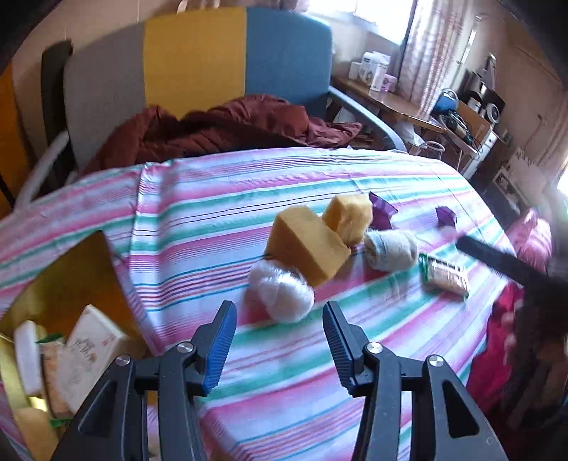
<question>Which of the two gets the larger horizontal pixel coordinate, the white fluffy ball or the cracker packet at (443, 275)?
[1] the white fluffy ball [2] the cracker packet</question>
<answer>2</answer>
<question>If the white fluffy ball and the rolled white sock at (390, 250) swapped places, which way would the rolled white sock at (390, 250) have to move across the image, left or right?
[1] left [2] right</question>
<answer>1</answer>
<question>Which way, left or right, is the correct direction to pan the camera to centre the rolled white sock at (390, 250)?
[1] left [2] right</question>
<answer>2</answer>
